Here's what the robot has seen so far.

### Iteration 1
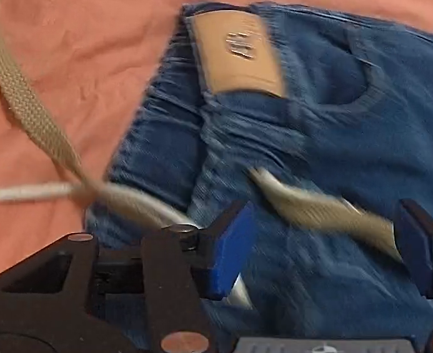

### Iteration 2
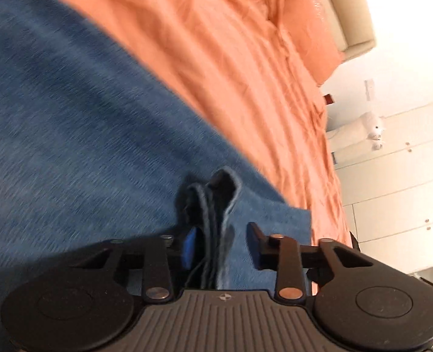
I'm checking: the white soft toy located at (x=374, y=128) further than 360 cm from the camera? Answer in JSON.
{"value": false}
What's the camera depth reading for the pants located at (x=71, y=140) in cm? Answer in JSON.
{"value_cm": 9.5}
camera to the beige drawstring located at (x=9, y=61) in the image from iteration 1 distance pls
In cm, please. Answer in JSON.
{"value_cm": 24.4}
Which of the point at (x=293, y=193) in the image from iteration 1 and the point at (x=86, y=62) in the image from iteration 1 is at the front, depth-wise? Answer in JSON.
{"value": "point at (x=293, y=193) in the image from iteration 1"}
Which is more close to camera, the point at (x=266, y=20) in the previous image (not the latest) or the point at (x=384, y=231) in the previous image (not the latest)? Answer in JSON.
{"value": "point at (x=384, y=231) in the previous image (not the latest)"}
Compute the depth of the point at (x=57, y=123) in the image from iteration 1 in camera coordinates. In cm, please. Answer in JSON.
{"value_cm": 23.4}
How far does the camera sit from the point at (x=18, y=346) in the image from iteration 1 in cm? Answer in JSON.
{"value_cm": 6.6}
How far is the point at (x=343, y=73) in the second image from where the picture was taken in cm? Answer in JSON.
{"value_cm": 148.1}
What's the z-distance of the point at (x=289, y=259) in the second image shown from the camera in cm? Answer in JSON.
{"value_cm": 8.2}
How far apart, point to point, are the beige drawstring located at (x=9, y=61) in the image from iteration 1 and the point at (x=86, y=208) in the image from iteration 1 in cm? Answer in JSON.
{"value_cm": 10.1}
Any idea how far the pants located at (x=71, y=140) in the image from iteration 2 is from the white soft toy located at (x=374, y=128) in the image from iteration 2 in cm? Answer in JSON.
{"value_cm": 202.2}
